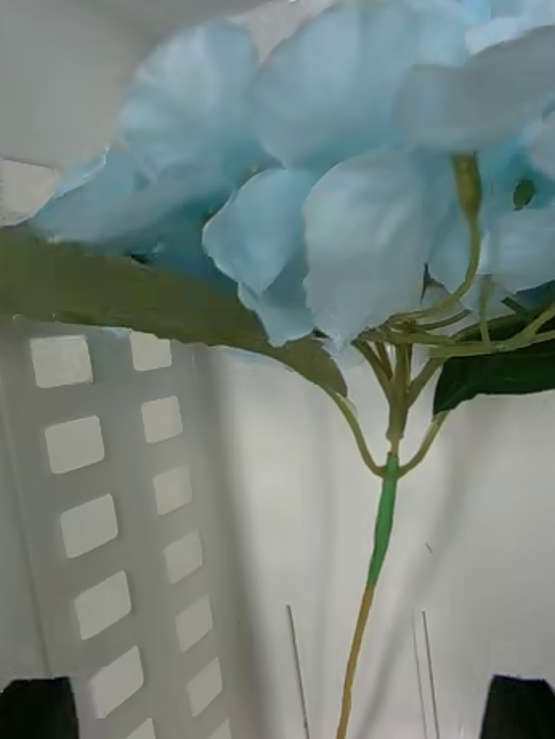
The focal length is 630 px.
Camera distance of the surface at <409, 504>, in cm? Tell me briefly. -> The distance between the lens and the surface at <409, 504> is 22.0 centimetres.
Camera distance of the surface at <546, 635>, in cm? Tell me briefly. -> The distance between the lens and the surface at <546, 635> is 20.3 centimetres.
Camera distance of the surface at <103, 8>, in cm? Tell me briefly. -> The distance between the lens and the surface at <103, 8> is 20.9 centimetres.
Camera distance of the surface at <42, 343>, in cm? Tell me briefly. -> The distance between the lens and the surface at <42, 343> is 18.6 centimetres.
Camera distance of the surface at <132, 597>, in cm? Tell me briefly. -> The distance between the lens and the surface at <132, 597> is 20.7 centimetres.
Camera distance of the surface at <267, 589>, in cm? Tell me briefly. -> The distance between the lens and the surface at <267, 589> is 24.9 centimetres.
